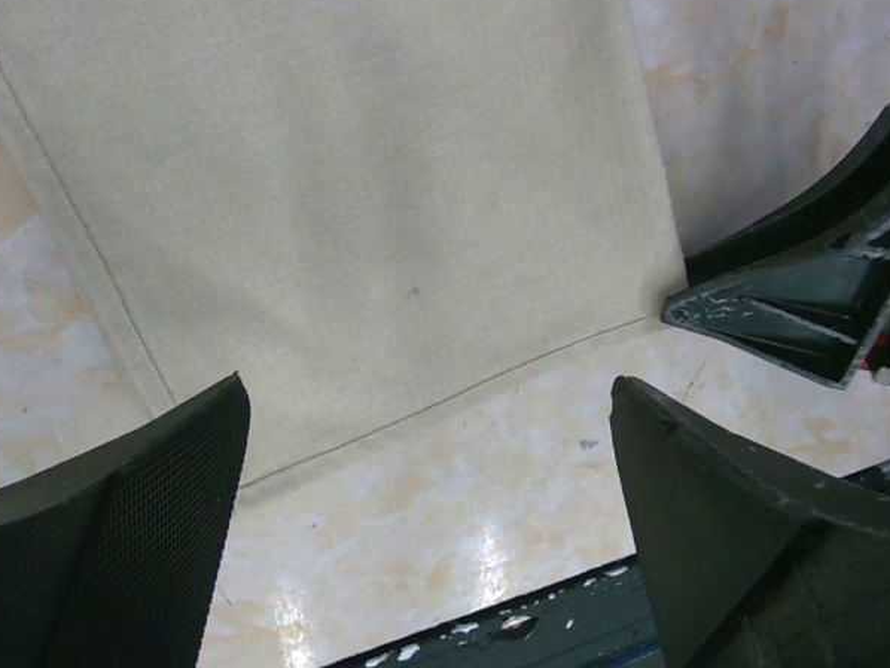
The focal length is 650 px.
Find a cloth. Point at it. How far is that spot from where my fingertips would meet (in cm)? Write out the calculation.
Where the fingertips would meet: at (430, 394), depth ≈ 14.9 cm
Cloth: at (329, 139), depth ≈ 25.5 cm
Ahead = object depth − fingertip depth = 25.5 − 14.9 = 10.6 cm
Right of the fingertips ≈ -4.0 cm
Down from the fingertips ≈ -8.8 cm
Total distance = √(ahead² + right² + down²) = √(10.6² + (-4.0)² + (-8.8)²) = 14.3 cm
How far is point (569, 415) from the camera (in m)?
0.328
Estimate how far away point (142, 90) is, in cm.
22.9
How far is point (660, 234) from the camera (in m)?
0.307
